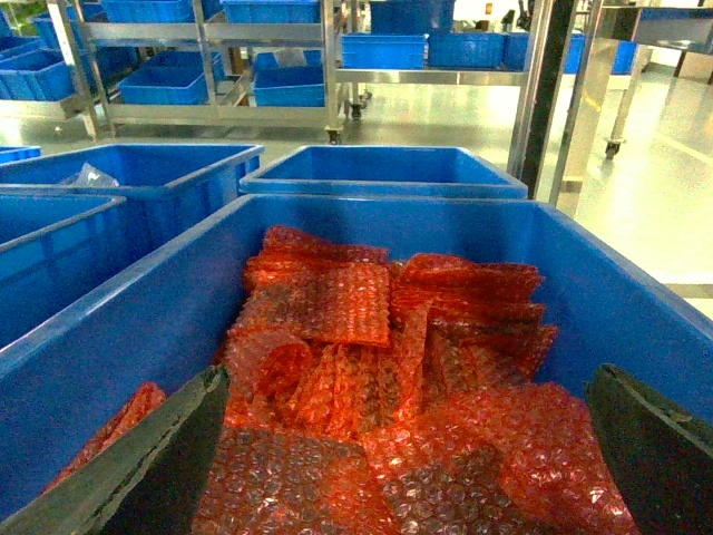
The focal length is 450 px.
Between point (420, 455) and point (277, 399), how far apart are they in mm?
106

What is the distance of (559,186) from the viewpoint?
774 millimetres

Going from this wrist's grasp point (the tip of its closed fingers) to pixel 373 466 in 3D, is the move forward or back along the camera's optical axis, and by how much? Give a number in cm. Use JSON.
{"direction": "forward", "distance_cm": 13.5}

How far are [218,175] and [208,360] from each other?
43.9cm

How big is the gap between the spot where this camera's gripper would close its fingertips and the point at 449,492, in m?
0.147

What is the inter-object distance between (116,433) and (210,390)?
0.672ft

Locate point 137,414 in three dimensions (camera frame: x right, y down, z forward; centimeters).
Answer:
(-13.3, 8.1, 26.3)

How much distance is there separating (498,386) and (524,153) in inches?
21.37

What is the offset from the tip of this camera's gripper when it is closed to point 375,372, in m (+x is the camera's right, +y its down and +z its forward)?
(0.001, 0.049, 0.238)

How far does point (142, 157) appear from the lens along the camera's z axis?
0.989 meters

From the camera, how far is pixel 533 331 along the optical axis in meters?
0.421

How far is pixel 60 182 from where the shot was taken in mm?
754

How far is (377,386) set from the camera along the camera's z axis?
0.325m

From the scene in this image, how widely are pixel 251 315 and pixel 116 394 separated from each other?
15.2 cm

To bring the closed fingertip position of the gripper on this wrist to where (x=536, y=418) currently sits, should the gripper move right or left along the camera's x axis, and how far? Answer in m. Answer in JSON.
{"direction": "right", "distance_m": 0.090}

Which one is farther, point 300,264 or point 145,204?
point 145,204

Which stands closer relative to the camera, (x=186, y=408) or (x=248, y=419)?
(x=186, y=408)

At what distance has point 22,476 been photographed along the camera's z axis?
0.202m

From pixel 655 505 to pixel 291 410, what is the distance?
0.770ft

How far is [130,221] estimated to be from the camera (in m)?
0.541

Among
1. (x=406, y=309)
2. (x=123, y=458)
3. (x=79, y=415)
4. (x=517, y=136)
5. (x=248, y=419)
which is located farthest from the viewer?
(x=517, y=136)

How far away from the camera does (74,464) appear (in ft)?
0.753

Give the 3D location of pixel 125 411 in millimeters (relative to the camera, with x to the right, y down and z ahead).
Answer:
(-141, 80, 265)

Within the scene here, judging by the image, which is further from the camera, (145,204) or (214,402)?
(145,204)

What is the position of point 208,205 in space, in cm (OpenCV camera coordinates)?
(-24.2, -11.3, 70.3)

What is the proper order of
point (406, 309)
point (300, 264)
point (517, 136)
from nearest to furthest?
point (406, 309) → point (300, 264) → point (517, 136)

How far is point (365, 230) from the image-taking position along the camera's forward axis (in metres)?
0.524
